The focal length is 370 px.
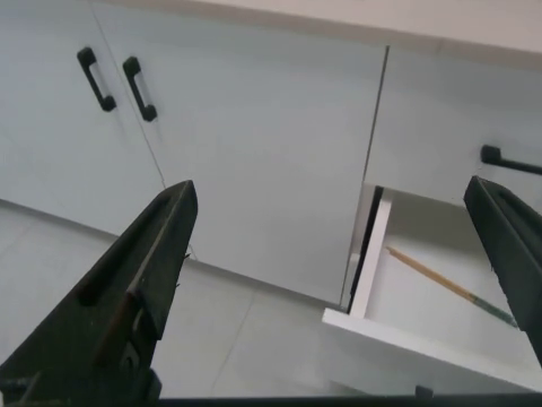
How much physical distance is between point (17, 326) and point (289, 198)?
0.88m

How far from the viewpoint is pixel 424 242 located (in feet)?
2.23

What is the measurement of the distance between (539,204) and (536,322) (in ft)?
1.59

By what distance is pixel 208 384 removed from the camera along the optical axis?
89.3 centimetres

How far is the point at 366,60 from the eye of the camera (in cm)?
41.1

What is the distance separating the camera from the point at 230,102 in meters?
0.54

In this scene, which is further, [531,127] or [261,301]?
[261,301]

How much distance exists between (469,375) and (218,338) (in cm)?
68.8

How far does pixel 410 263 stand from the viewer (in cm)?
65.2

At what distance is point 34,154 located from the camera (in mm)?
869

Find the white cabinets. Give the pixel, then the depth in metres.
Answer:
[263, 123], 0.545 metres

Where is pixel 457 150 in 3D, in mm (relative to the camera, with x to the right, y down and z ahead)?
(241, -68, 455)

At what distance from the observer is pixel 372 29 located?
37.2cm

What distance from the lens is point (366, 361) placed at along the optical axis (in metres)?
0.47

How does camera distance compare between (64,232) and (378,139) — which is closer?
(378,139)

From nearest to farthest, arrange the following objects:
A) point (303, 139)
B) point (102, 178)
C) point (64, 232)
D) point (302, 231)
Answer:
point (303, 139)
point (302, 231)
point (102, 178)
point (64, 232)

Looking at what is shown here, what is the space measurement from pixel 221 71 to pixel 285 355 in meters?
0.70

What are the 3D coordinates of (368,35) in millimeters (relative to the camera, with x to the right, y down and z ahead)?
(102, -175, 377)
